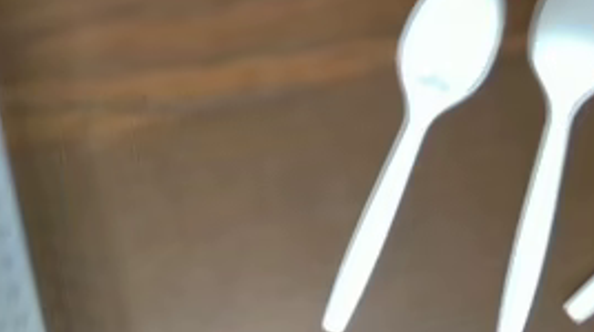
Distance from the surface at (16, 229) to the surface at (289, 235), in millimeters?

126 mm.

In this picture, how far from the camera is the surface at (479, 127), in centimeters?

31 cm.

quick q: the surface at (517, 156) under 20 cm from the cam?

No.

